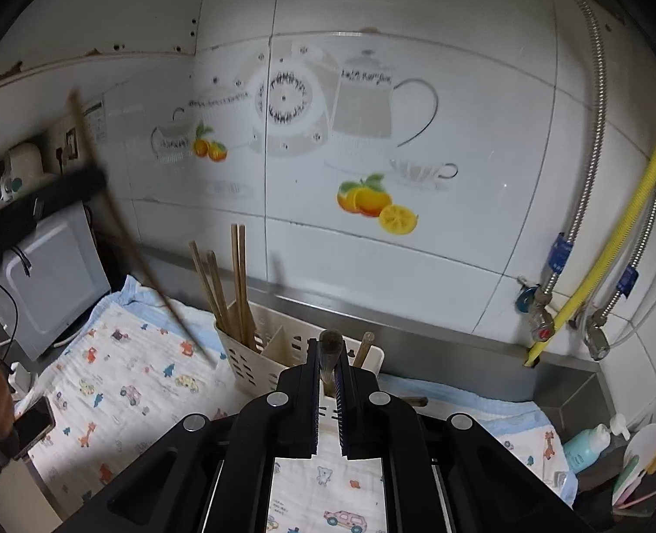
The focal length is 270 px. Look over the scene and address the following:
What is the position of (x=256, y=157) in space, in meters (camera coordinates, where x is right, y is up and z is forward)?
(-0.093, 0.143, 0.321)

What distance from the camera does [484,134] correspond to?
226 millimetres

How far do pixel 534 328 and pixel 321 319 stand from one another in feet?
0.975

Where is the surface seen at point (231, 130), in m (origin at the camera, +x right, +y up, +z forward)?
(-0.127, 0.183, 0.309)

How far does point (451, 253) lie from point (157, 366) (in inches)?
19.36

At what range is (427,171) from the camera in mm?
270

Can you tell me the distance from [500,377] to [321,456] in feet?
1.011

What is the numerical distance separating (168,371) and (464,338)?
48.0 centimetres

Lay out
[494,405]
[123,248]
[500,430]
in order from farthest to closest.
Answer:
[123,248] → [494,405] → [500,430]

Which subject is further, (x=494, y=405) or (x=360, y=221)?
(x=494, y=405)

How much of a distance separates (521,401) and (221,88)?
706mm

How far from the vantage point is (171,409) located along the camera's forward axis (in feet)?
1.030

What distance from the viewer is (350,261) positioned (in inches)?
14.19

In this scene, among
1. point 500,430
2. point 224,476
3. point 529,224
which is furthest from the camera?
point 500,430

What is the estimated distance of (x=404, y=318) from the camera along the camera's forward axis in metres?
0.377

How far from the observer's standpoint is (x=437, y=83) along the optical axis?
0.215 m

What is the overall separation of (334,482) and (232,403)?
0.620ft

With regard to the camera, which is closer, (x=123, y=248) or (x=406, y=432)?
(x=406, y=432)

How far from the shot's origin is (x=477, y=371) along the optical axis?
0.355 metres

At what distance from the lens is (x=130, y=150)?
37.0cm

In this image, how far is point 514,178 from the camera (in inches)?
9.29

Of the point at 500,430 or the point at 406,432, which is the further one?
the point at 500,430

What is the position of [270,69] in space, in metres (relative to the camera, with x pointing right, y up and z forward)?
(-0.068, 0.239, 0.253)
